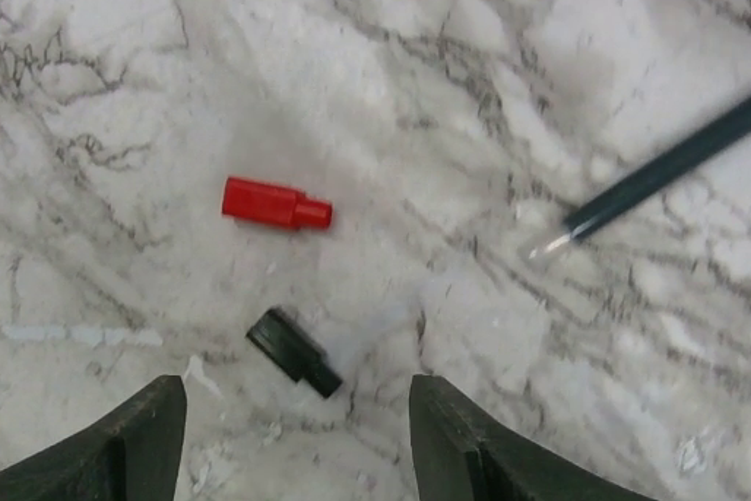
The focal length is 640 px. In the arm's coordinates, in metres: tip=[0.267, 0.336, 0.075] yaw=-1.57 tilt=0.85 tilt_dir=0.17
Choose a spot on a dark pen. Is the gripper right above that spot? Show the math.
Dark pen: pixel (728, 130)
Where the gripper would land: (340, 357)
Error right in the picture ≈ 0.113 m
Error up in the picture ≈ 0.067 m
Picture right, in the arm's axes = (cos(yaw), sin(yaw)) = (cos(-1.57), sin(-1.57)) = (0.001, -1.000)
Picture up, in the arm's axes = (-sin(yaw), cos(yaw)) = (1.000, 0.001)
Move = error right × picture right + error up × picture up = 0.113 × (0.001, -1.000) + 0.067 × (1.000, 0.001) = (0.067, -0.113) m
New position = tip + move = (0.267, 0.336) + (0.067, -0.113) = (0.334, 0.223) m
Distance to move = √(0.067² + (-0.113)²) = 0.131 m
Lined up (within 0.02 m)? 0.131 ≥ 0.02, so no
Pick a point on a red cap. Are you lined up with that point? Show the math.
Red cap: pixel (276, 202)
Where the gripper would land: (340, 357)
Error right in the picture ≈ -0.017 m
Error up in the picture ≈ 0.050 m
Picture right, in the arm's axes = (cos(yaw), sin(yaw)) = (cos(-1.57), sin(-1.57)) = (0.001, -1.000)
Picture up, in the arm's axes = (-sin(yaw), cos(yaw)) = (1.000, 0.001)
Move = error right × picture right + error up × picture up = -0.017 × (0.001, -1.000) + 0.050 × (1.000, 0.001) = (0.050, 0.017) m
New position = tip + move = (0.267, 0.336) + (0.050, 0.017) = (0.317, 0.353) m
Distance to move = √(0.050² + 0.017²) = 0.053 m
Lined up (within 0.02 m)? 0.053 ≥ 0.02, so no
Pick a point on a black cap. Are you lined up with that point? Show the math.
Black cap: pixel (292, 351)
Where the gripper would land: (340, 357)
Error right in the picture ≈ -0.013 m
Error up in the picture ≈ 0.003 m
Picture right, in the arm's axes = (cos(yaw), sin(yaw)) = (cos(-1.57), sin(-1.57)) = (0.001, -1.000)
Picture up, in the arm's axes = (-sin(yaw), cos(yaw)) = (1.000, 0.001)
Move = error right × picture right + error up × picture up = -0.013 × (0.001, -1.000) + 0.003 × (1.000, 0.001) = (0.003, 0.013) m
New position = tip + move = (0.267, 0.336) + (0.003, 0.013) = (0.270, 0.349) m
Distance to move = √(0.003² + 0.013²) = 0.013 m
Lined up (within 0.02 m)? 0.013 < 0.02, so yes
